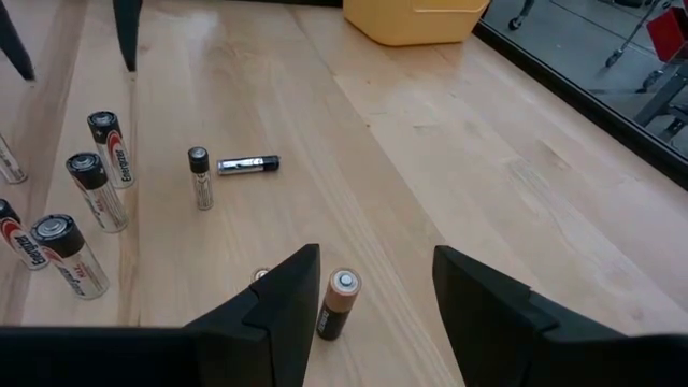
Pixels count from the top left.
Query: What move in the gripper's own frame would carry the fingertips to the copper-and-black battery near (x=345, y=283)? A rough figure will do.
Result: Left by 1cm, down by 3cm and forward by 3cm
